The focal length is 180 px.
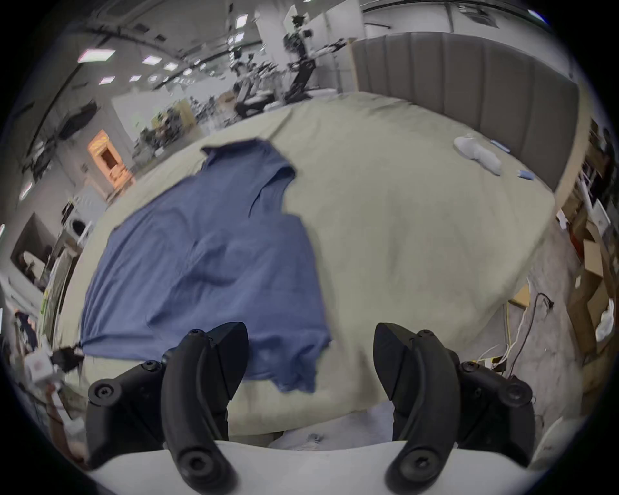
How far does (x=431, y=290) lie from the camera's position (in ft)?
0.467

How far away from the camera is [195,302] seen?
17.2 cm

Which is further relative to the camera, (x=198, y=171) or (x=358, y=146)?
(x=198, y=171)

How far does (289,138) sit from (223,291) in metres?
0.419

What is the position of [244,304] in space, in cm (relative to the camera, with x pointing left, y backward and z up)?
(5.9, -15.4, -5.1)

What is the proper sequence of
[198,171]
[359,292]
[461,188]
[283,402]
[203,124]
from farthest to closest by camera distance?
[203,124] > [198,171] > [461,188] > [359,292] > [283,402]

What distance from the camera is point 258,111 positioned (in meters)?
2.937

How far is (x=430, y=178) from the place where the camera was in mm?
236

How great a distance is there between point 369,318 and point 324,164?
10.45 inches

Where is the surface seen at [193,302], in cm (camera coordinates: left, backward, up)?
(12.9, -17.2, -6.0)

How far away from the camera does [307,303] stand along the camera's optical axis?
0.153 meters

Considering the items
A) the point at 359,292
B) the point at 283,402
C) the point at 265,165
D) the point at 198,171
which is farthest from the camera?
the point at 198,171

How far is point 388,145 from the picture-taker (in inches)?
12.49

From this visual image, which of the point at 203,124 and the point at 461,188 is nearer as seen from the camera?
the point at 461,188

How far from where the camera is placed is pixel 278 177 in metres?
0.296

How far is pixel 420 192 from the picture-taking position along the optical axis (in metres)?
0.220

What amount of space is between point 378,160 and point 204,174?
389mm

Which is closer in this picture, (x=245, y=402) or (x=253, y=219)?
(x=245, y=402)

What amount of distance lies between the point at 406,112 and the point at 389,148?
1.156 feet

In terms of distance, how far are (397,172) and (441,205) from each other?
0.092m

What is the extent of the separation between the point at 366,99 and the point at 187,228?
0.888 metres

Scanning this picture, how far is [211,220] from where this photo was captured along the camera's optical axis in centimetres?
25.7

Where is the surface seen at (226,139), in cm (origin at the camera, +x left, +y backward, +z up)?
(33.0, -59.7, 43.3)
